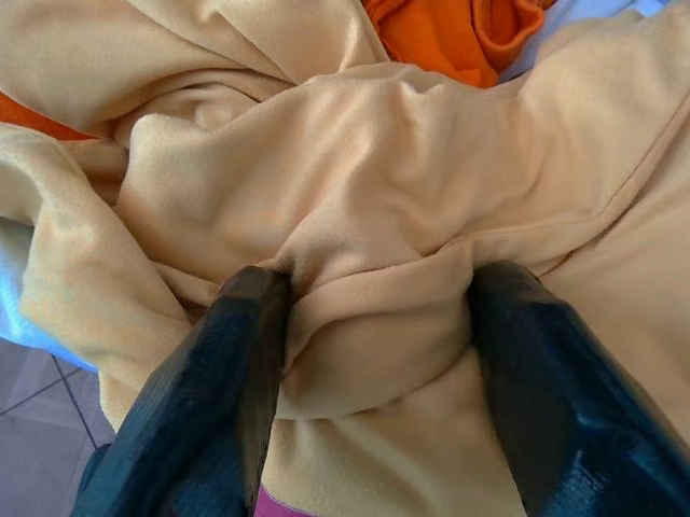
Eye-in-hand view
**Question:** Where along the depth axis is the yellow garment at pixel (356, 194), counting from the camera?
**Answer:** about 0.088 m

**Question:** Find the difference in distance from the camera, the spot at (496, 89) versus the spot at (433, 433).
**Answer:** about 0.036 m

**Question:** What distance separates the spot at (629, 349) from the spot at (97, 167)?
**Answer:** about 0.134 m

**Question:** Looking at this photo, what's the depth of the spot at (630, 256)?
**Answer:** about 0.098 m

**Question:** depth of the spot at (112, 288)
**Answer:** about 0.087 m

